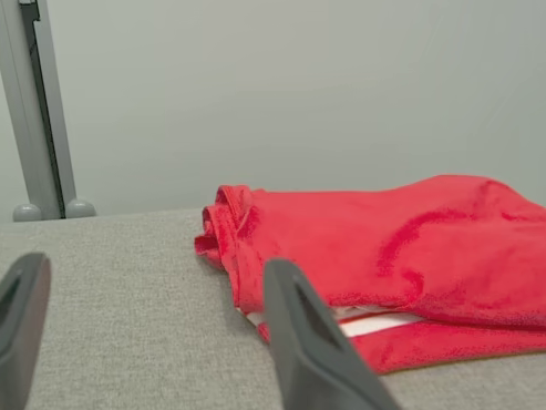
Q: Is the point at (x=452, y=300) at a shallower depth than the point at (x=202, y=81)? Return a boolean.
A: True
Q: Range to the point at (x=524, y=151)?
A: 0.756 meters
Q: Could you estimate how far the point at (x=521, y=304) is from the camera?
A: 0.283 meters
